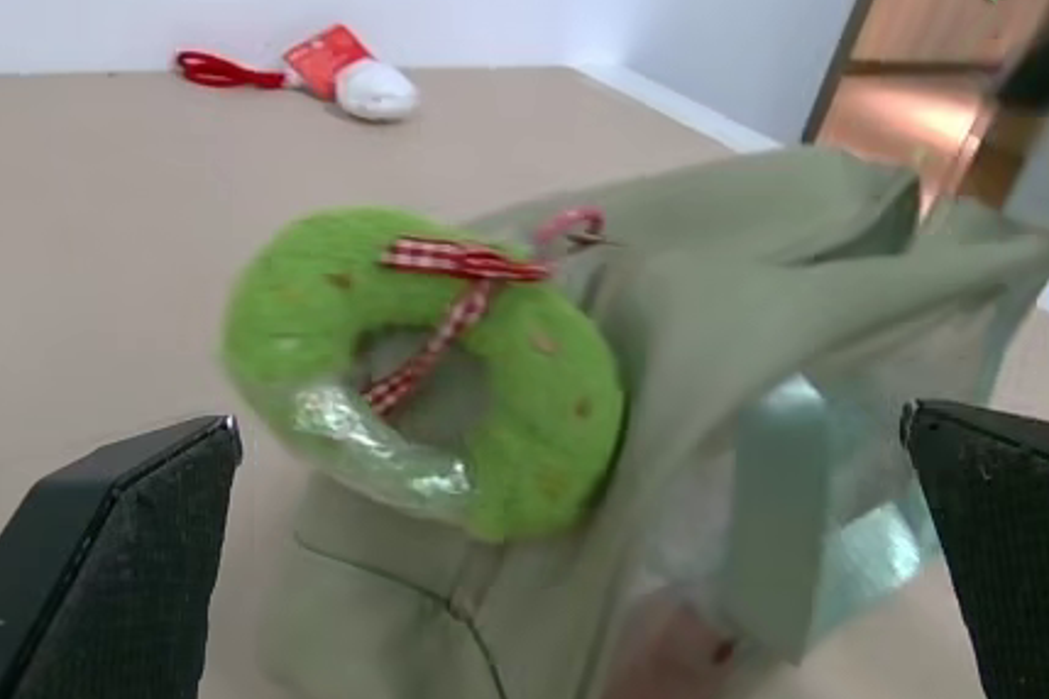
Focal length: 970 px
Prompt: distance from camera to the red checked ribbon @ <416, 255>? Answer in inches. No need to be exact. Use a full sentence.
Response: From the viewpoint of this photo, the red checked ribbon @ <416, 255> is 7 in away.

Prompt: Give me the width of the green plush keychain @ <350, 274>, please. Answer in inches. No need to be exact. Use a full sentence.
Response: The width of the green plush keychain @ <350, 274> is 3 in.

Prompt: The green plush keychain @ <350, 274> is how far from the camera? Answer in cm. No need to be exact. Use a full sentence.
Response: The distance from the camera to the green plush keychain @ <350, 274> is 19 cm.

